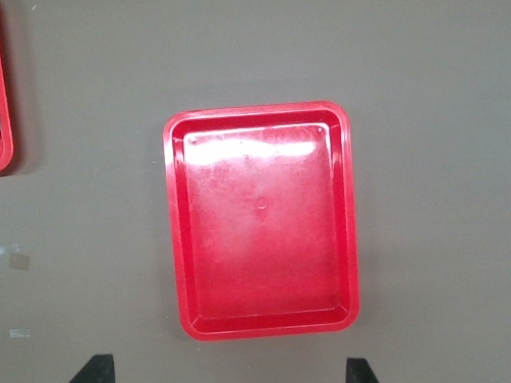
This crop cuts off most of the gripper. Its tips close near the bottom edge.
From the wrist camera, does the plain red tray @ (261, 187) show up left or right of the gripper? -> right
Is the plain red tray @ (261, 187) beyond where the jaws end up after a 0.2 m advance along their pointing direction? (yes/no) -> yes
Vertically, in the gripper's view, how far is the plain red tray @ (261, 187) from the jaws' center line? In metres, please. No need to be exact. -> up by 0.06 m
